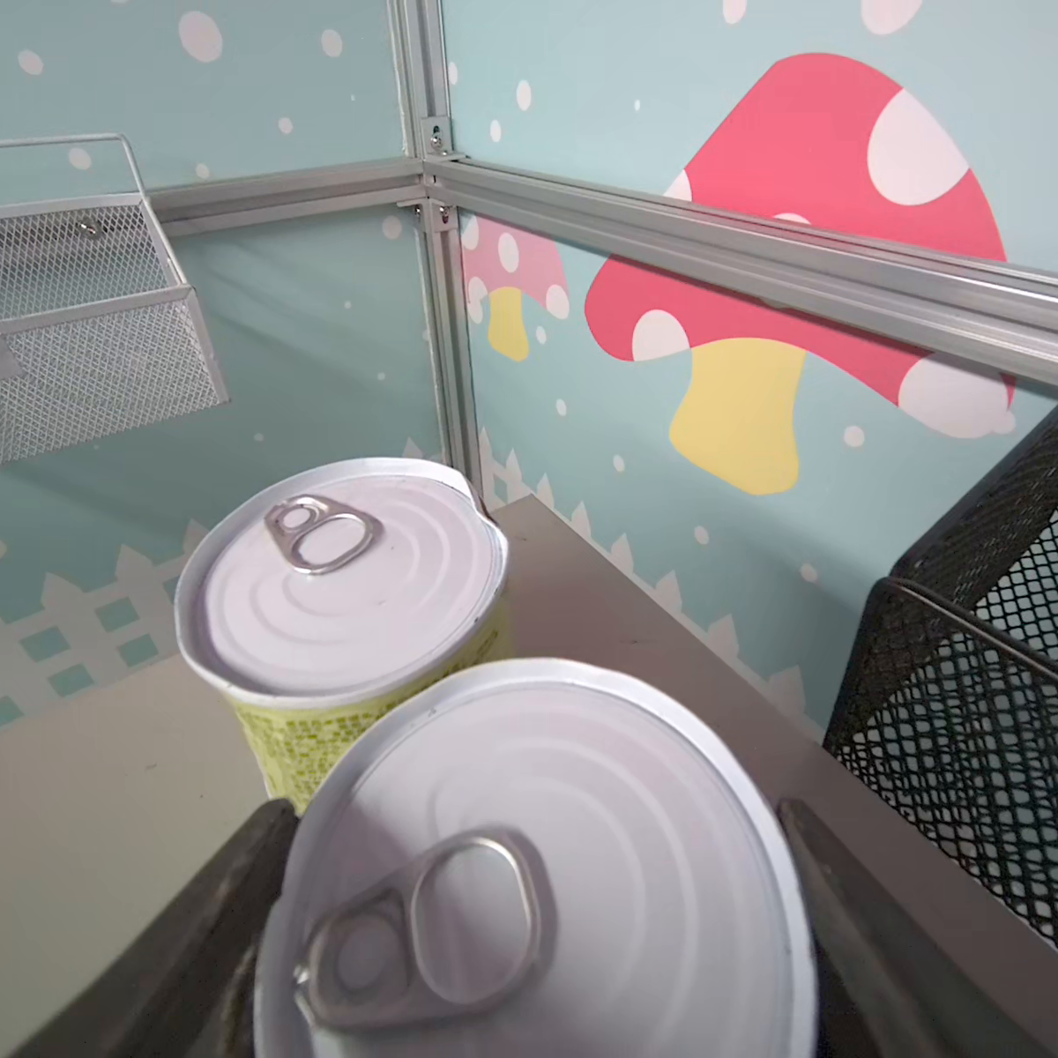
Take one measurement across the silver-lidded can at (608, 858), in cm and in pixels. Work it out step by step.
True span ~ 7.3 cm
Opposite edges: (289, 858), (790, 858)
Apparent span = 790 - 289 = 501 px
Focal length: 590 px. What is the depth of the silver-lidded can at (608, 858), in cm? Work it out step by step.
Depth = focal length * true span / apparent span = 590 * 7.3 / 501 = 8.6 cm
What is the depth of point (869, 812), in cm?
15.1
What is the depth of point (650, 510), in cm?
50.5
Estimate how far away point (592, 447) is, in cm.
54.4
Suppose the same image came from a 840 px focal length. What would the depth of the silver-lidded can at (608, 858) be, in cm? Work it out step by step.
Depth = focal length * true span / apparent span = 840 * 7.3 / 501 = 12.2 cm
